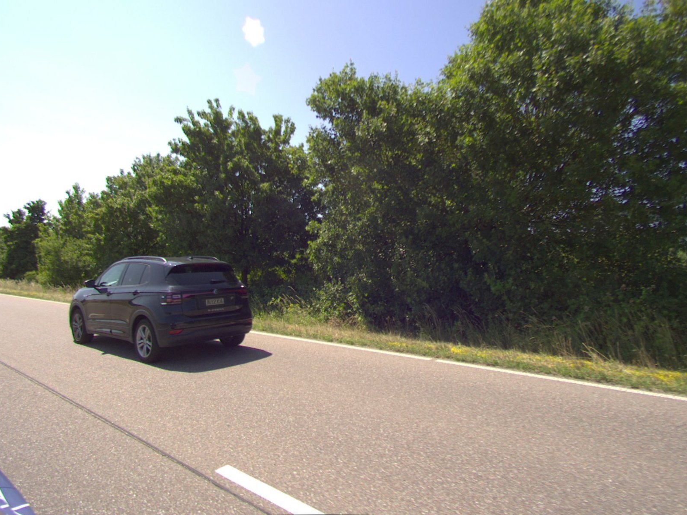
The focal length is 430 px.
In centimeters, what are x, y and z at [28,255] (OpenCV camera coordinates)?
(-2658, -18, 3511)

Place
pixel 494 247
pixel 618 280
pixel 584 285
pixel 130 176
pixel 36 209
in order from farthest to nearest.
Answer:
pixel 36 209 → pixel 130 176 → pixel 494 247 → pixel 618 280 → pixel 584 285

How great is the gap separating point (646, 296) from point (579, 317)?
1115 mm

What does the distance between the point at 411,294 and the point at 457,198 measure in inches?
106

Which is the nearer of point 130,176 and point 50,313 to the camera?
point 50,313

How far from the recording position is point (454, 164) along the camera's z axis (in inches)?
365

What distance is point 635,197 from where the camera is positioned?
7860 millimetres

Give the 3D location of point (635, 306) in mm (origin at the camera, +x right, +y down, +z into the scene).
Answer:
(5179, 839, 7838)

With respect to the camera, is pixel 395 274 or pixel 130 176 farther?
pixel 130 176

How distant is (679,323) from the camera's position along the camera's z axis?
7.35 metres

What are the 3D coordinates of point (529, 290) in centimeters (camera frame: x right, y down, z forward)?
(373, 64, 876)

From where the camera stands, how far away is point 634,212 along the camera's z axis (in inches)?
334

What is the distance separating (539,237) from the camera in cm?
909

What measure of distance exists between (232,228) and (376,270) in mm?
6509

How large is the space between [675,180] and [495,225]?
10.9ft

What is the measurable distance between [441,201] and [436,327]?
2.88 metres

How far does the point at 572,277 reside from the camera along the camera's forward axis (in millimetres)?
8464

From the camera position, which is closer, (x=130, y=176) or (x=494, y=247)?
(x=494, y=247)

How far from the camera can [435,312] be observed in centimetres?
982

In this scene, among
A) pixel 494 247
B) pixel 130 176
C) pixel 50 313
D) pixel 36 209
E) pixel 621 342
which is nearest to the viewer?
pixel 621 342

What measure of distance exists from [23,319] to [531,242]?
43.6ft

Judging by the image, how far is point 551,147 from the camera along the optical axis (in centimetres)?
813

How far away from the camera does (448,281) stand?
31.7ft
